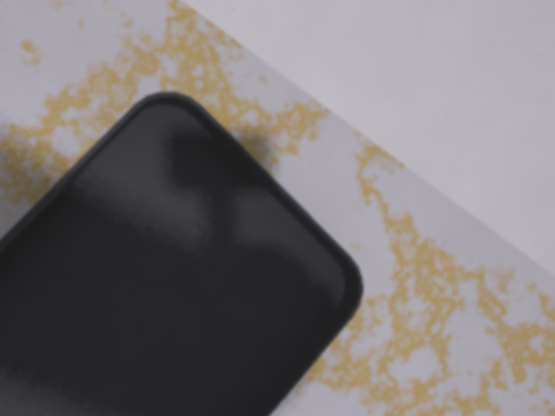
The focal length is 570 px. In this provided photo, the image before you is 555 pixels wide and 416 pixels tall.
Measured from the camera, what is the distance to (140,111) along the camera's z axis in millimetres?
338

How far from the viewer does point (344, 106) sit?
1.269ft

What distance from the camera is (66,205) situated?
1.077 feet

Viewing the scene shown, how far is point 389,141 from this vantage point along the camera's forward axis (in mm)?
396

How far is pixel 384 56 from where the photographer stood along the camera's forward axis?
397 mm

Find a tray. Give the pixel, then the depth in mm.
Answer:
(138, 321), 337 mm

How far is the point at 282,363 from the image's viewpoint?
363 mm

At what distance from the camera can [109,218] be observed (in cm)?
33.5
